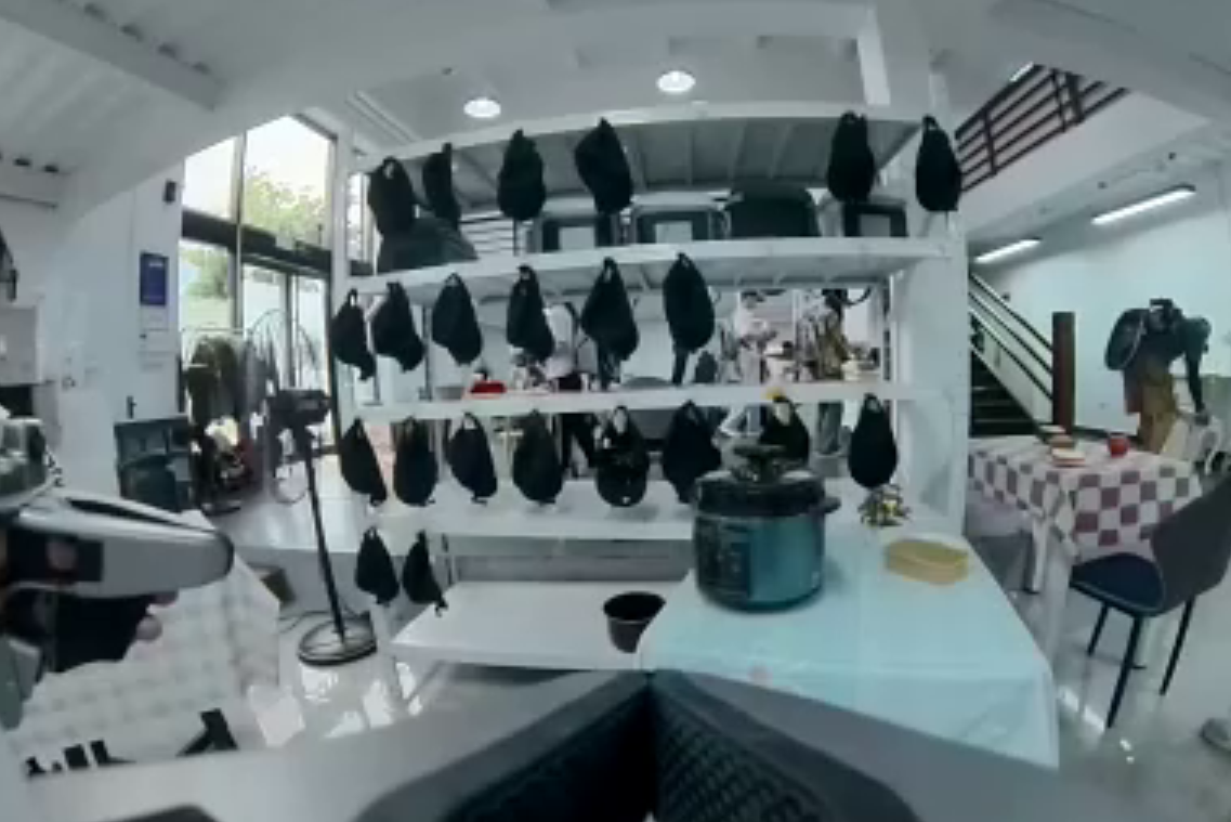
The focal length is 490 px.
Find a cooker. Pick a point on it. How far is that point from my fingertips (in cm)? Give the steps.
Where the fingertips would meet: at (634, 669), depth ≈ 10.7 cm
Cooker: at (761, 537), depth ≈ 80.3 cm
Ahead = object depth − fingertip depth = 80.3 − 10.7 = 69.6 cm
Right of the fingertips ≈ 17.0 cm
Down from the fingertips ≈ 11.3 cm
Straight-line distance = √(ahead² + right² + down²) = √(69.6² + 17.0² + 11.3²) = 72.5 cm
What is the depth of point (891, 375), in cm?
192.5
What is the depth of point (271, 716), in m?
1.303
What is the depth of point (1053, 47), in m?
1.621
